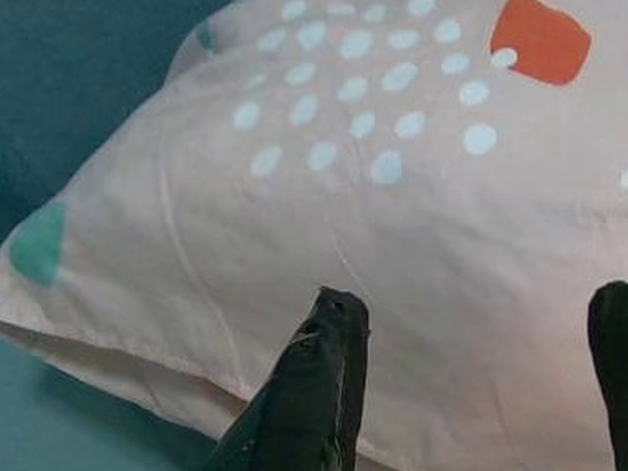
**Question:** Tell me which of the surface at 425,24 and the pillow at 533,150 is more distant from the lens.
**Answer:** The surface at 425,24.

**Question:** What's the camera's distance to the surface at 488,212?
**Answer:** 24.6 cm.

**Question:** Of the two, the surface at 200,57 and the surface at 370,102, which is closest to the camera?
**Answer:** The surface at 370,102.

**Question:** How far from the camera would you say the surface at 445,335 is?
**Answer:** 25.9 cm.

